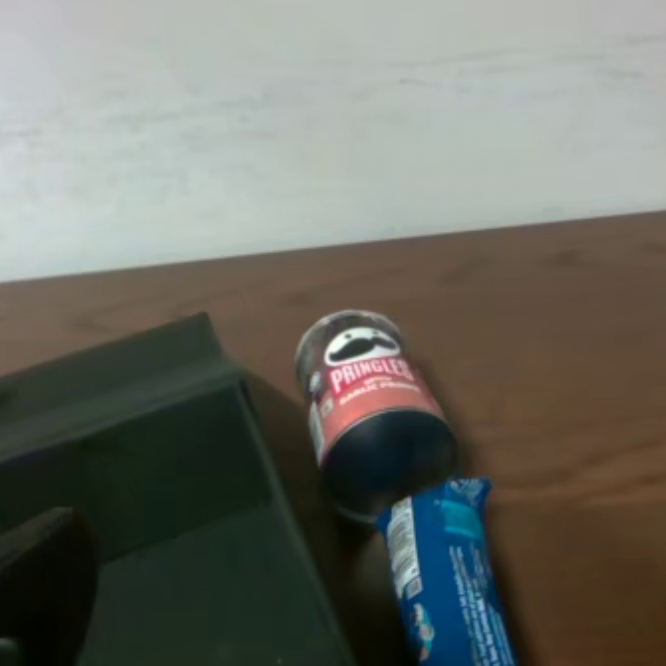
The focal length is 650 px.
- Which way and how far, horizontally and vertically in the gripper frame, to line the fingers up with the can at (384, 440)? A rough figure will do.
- 0.01 metres to the left; 0.10 metres down
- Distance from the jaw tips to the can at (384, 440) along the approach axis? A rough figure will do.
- 0.17 metres
